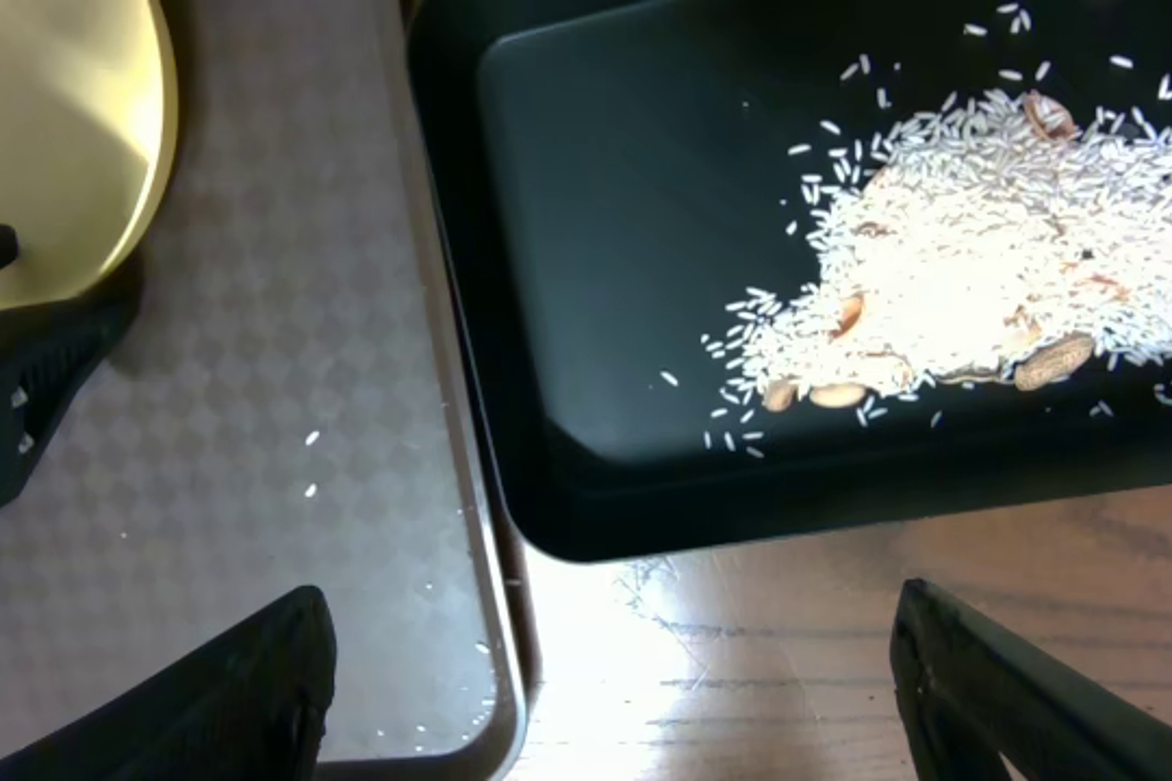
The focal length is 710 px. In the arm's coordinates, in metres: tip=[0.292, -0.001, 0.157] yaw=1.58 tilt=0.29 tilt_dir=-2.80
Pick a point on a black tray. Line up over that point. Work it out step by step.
Black tray: at (617, 111)
Spot straight below the gripper: (645, 414)
Gap right in the picture ≈ -0.011 m
Gap up in the picture ≈ 0.105 m
Picture right, in the arm's axes = (cos(yaw), sin(yaw)) = (cos(1.58), sin(1.58)) = (-0.009, 1.000)
Picture up, in the arm's axes = (-sin(yaw), cos(yaw)) = (-1.000, -0.009)
Move = gap right × picture right + gap up × picture up = -0.011 × (-0.009, 1.000) + 0.105 × (-1.000, -0.009) = (-0.105, -0.012) m
Target = tip + move = (0.292, -0.001) + (-0.105, -0.012) = (0.187, -0.013) m
Length of the move = √((-0.105)² + (-0.012)²) = 0.106 m
Already lined up (within 0.02 m)? 0.106 ≥ 0.02, so no
